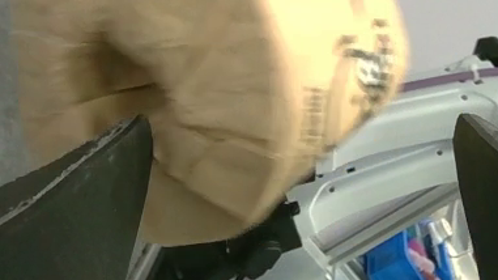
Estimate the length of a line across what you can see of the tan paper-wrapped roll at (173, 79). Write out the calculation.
Real size ≈ 13.0 cm
Edges: (20, 79), (401, 79)
Apparent size = 401 - 20 = 381 px
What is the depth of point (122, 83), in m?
0.17
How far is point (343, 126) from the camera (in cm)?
17.5
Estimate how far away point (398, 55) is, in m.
0.22
